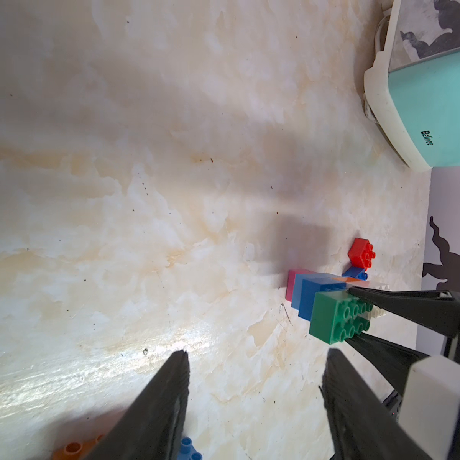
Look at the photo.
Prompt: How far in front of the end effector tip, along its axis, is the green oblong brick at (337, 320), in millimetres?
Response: About 83 mm, forward only.

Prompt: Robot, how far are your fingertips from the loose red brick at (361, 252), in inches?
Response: Around 12.0 in, I'd say.

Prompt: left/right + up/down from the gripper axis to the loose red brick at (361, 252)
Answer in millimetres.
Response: Move the gripper 151 mm right and 111 mm down.

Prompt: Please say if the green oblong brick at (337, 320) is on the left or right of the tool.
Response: My answer: right.

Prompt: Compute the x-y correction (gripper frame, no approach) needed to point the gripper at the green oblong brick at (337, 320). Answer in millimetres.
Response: You'd move 65 mm right and 66 mm down.

